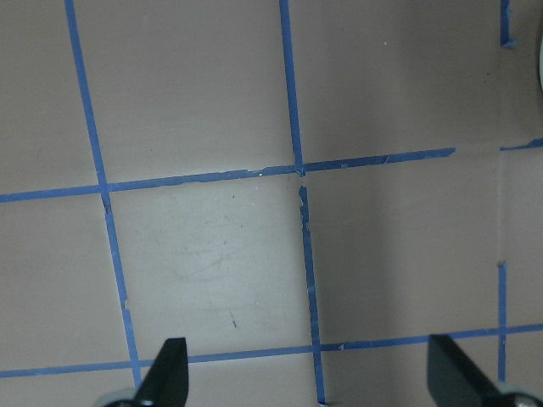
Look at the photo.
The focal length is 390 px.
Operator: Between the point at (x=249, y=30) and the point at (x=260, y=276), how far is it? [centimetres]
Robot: Around 29.2 centimetres.
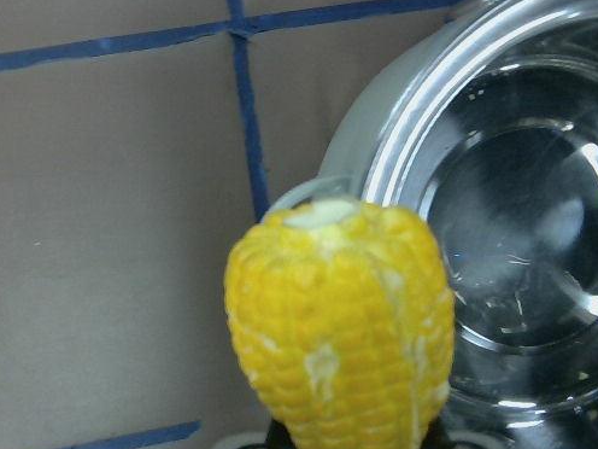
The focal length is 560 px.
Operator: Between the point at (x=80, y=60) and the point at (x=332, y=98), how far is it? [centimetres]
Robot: Around 15.2 centimetres.
